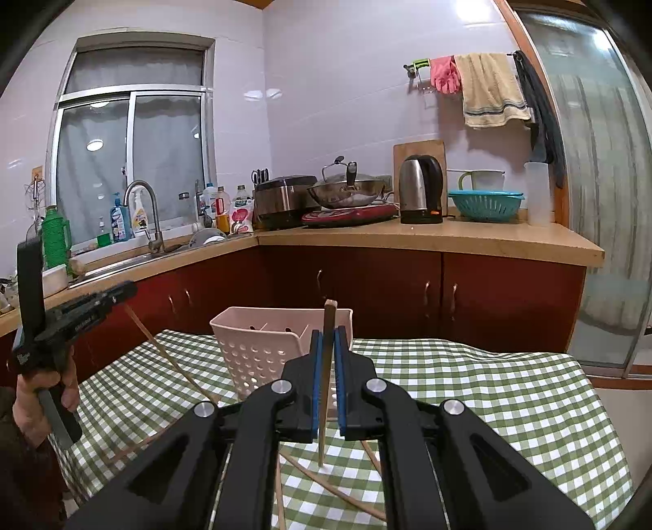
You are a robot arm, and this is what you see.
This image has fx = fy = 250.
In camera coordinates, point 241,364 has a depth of 31cm.
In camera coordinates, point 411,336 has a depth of 66cm.
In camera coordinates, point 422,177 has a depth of 71cm.
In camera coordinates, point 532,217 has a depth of 61cm.
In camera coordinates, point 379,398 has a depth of 7cm.
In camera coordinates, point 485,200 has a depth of 65cm.
